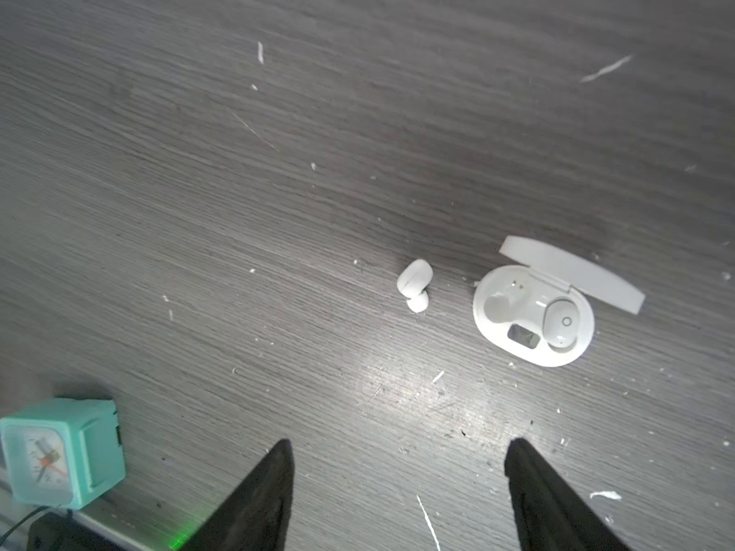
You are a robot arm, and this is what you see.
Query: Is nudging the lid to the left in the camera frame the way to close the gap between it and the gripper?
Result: yes
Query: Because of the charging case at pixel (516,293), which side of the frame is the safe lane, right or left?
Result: left
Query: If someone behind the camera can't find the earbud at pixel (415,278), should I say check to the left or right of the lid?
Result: left
